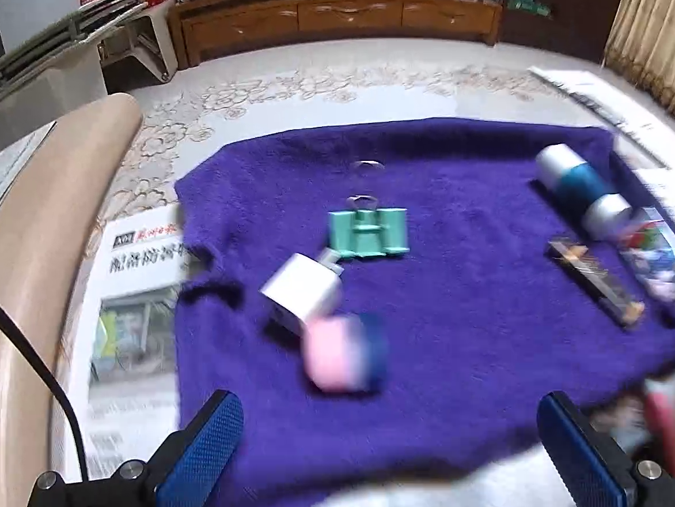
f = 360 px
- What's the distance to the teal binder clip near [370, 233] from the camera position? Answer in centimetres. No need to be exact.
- 20 centimetres
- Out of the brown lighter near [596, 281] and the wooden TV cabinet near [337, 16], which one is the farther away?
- The wooden TV cabinet
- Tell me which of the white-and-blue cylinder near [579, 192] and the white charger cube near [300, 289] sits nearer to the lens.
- The white charger cube
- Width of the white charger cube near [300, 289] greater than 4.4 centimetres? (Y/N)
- N
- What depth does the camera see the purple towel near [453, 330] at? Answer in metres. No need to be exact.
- 0.18 metres
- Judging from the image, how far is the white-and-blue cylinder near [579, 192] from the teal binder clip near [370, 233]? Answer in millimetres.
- 153 millimetres
